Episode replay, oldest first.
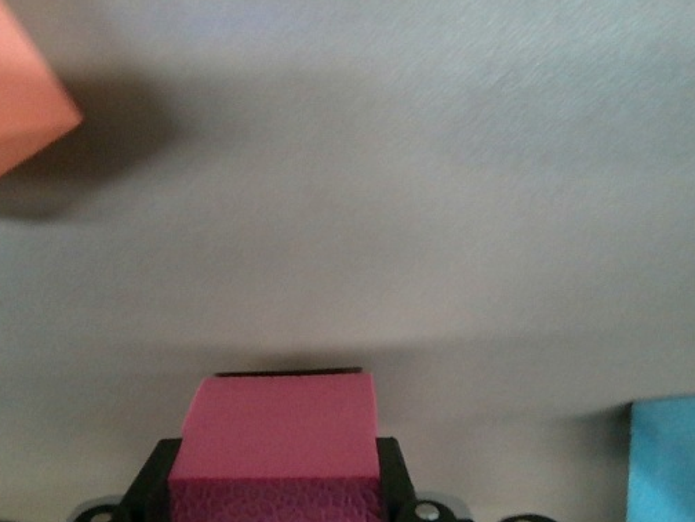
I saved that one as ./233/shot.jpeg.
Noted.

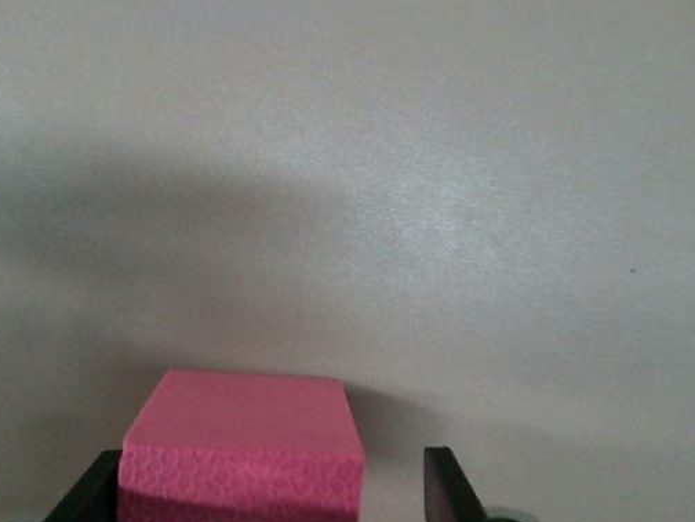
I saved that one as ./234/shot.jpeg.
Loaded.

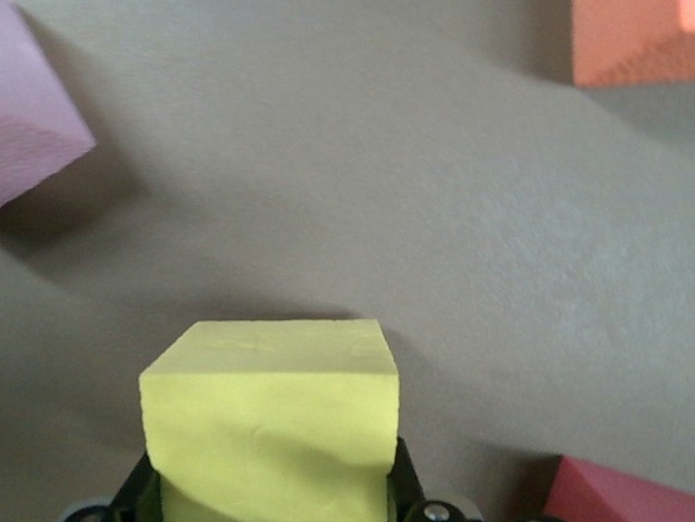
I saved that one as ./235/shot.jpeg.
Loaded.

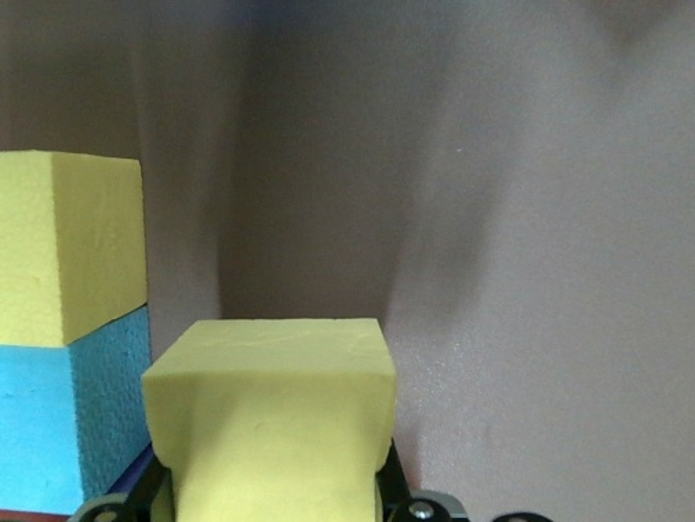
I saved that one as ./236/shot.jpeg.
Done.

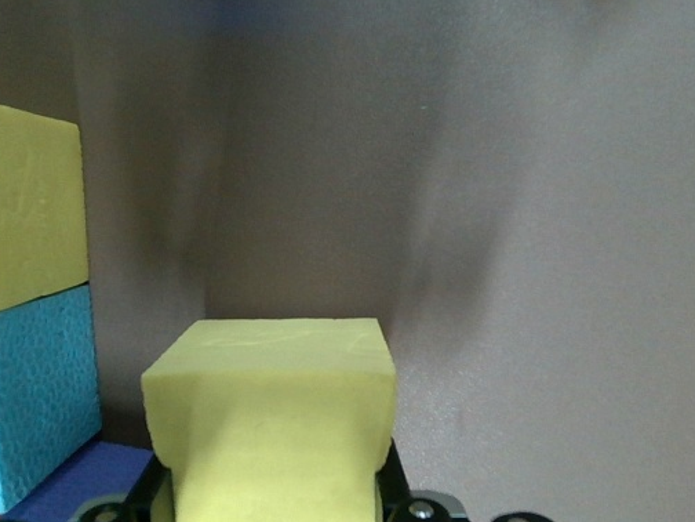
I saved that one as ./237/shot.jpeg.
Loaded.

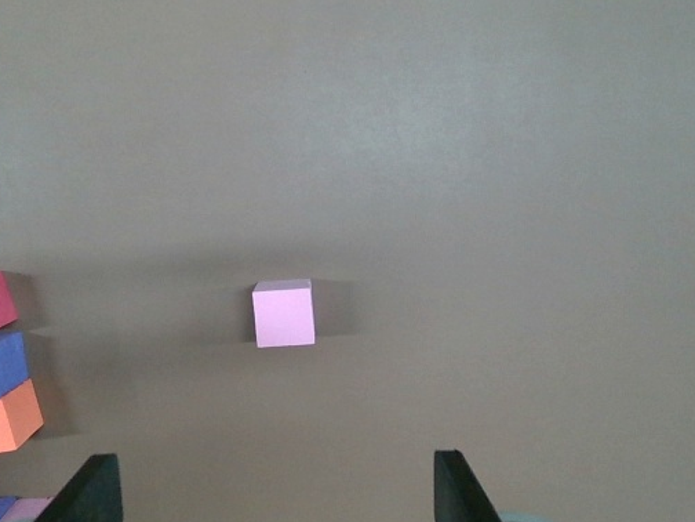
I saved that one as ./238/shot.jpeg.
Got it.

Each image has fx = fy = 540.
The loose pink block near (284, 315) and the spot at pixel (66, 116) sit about 323 mm from each other.
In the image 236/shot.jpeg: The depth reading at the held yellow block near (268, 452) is 130 mm.
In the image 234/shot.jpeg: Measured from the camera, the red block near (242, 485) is 128 mm away.
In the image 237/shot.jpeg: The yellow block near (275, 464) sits 131 mm from the camera.
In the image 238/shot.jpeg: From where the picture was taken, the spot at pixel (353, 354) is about 617 mm away.
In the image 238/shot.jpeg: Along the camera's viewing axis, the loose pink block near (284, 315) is 545 mm out.
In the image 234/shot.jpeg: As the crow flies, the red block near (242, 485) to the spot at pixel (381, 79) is 131 mm.
